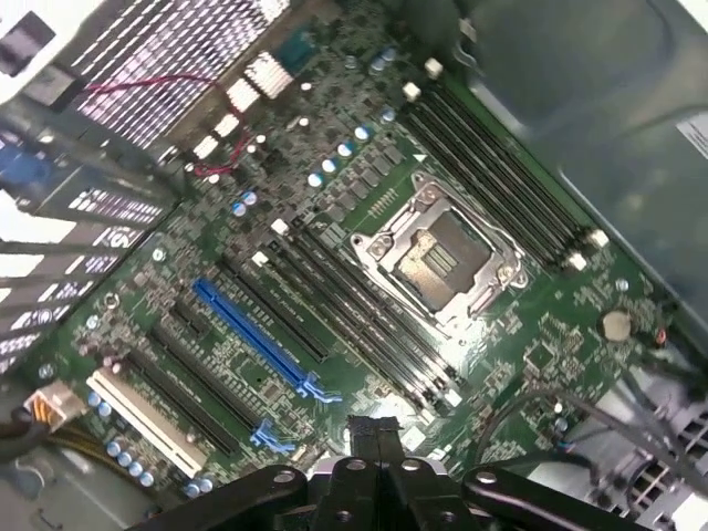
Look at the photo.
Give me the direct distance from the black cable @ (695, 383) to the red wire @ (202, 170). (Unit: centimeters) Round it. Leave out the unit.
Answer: 37
